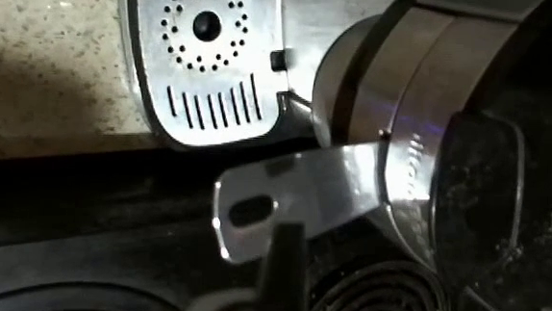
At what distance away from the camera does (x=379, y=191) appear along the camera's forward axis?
8.01 inches

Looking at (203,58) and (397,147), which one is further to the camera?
(203,58)

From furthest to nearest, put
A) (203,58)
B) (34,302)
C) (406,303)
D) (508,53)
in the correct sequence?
1. (406,303)
2. (203,58)
3. (34,302)
4. (508,53)

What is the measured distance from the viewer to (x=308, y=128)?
508 mm

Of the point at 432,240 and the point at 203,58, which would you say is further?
the point at 203,58

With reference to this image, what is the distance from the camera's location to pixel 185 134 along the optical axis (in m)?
0.467

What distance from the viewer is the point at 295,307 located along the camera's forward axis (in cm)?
12.8

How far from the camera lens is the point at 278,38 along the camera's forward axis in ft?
1.569

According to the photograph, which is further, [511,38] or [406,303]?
[406,303]

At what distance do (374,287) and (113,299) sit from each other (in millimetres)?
193

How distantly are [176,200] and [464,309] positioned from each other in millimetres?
275

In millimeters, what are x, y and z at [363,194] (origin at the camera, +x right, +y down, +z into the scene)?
(26, 11, 203)

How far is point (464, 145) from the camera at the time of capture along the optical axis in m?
0.178

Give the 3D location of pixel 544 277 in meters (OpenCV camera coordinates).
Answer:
(0.081, 0.037, 0.205)

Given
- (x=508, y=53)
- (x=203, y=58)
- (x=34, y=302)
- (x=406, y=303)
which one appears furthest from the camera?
(x=406, y=303)

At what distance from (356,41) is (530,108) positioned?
0.239 feet

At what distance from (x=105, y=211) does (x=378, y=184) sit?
0.251 metres

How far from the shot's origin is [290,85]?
48.7 centimetres

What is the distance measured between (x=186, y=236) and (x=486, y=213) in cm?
28.0

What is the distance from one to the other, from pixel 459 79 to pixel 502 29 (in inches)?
0.71

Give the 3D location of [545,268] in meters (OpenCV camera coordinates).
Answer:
(0.081, 0.034, 0.204)

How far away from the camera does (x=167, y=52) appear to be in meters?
0.445

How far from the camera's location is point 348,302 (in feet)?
1.691
